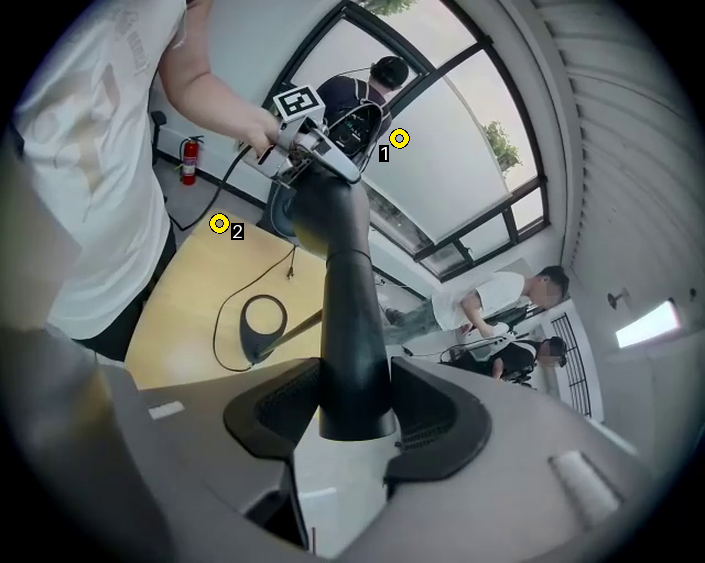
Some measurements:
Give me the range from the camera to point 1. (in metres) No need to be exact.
about 1.3 m
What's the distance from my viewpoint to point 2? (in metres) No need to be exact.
about 0.5 m
